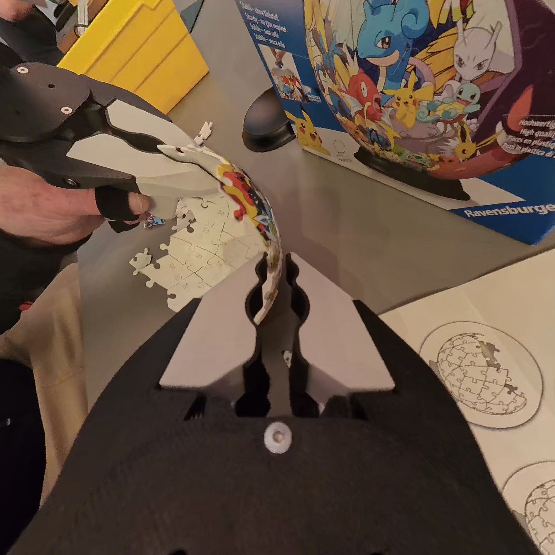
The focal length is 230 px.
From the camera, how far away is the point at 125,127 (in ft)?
0.53

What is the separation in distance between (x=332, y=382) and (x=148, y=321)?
0.24 metres

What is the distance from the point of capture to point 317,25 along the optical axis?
0.369 ft

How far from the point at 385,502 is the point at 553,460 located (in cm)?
12.4

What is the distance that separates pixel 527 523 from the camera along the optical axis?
3.88 inches

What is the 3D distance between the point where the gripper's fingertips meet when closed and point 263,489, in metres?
0.12

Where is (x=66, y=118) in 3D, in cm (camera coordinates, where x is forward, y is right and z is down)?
(14.8, -13.4, -10.1)

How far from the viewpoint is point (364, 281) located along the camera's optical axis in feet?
0.54

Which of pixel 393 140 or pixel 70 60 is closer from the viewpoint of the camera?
pixel 393 140

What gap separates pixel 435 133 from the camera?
0.377ft

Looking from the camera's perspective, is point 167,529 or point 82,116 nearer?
point 167,529

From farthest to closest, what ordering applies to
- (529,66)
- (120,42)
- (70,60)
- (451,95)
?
1. (70,60)
2. (120,42)
3. (451,95)
4. (529,66)

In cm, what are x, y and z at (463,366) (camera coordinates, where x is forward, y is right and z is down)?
(12.4, 9.9, 4.8)

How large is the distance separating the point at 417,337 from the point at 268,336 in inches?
3.98

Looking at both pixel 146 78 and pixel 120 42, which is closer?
pixel 120 42

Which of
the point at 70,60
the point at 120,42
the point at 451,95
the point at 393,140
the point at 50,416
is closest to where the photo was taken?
the point at 451,95

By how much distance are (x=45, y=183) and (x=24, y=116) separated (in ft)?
0.13

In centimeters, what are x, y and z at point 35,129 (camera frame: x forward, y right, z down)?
(14.0, -14.5, -8.9)

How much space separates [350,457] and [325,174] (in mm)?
209

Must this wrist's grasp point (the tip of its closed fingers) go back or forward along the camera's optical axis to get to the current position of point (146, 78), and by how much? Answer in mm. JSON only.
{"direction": "forward", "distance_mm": 195}

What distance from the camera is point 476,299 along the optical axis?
0.13m

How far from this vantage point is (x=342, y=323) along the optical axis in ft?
0.27

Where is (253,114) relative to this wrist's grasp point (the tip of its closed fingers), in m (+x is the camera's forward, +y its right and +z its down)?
(0.112, -0.028, -0.170)

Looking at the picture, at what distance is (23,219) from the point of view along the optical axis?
17.5cm

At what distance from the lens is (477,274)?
0.446 ft

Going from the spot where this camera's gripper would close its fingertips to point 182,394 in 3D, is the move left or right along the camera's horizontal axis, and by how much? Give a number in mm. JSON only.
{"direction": "left", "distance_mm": 26}

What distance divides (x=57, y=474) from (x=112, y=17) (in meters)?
0.69
